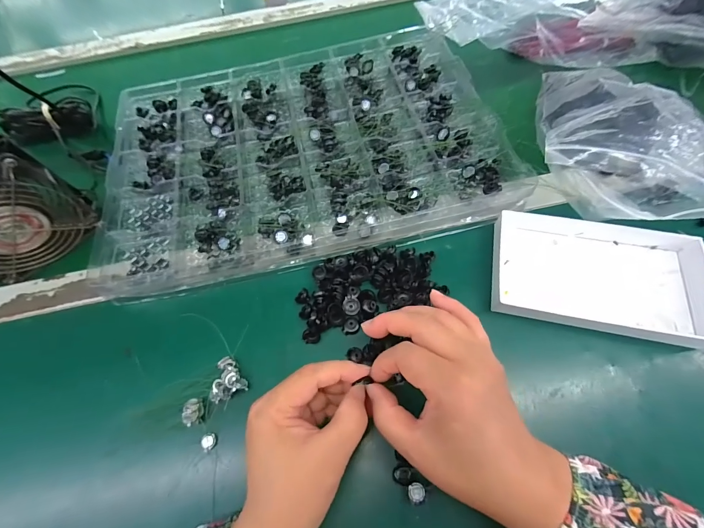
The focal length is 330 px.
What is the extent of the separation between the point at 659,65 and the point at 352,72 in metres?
0.424

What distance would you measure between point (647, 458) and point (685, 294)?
0.493ft

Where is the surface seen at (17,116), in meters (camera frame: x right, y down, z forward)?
(-0.467, -0.206, 0.455)

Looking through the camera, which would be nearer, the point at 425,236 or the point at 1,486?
the point at 425,236

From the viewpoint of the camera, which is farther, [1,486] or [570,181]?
[1,486]

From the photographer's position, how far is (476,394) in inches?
6.95

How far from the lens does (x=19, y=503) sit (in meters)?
0.421

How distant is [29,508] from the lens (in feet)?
1.405

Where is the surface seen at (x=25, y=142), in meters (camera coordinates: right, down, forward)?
(-0.469, -0.175, 0.468)

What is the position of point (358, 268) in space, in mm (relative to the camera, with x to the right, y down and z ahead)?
(7, 5, 322)

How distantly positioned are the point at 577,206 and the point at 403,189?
0.171m

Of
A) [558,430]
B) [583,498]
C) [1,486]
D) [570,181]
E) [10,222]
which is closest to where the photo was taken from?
[583,498]

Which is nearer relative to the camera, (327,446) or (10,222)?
(327,446)

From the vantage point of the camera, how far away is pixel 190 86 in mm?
442

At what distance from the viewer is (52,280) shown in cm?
35.2

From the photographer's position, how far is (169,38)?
55.0 centimetres

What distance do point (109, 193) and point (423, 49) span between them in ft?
1.427

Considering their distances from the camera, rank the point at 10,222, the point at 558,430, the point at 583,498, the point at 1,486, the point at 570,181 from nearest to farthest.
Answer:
the point at 583,498, the point at 558,430, the point at 570,181, the point at 10,222, the point at 1,486

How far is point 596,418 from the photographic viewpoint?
0.263 meters

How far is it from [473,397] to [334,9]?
635 millimetres

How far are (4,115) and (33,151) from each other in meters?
0.050

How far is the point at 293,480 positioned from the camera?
0.597 ft

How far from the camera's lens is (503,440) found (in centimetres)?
17.5
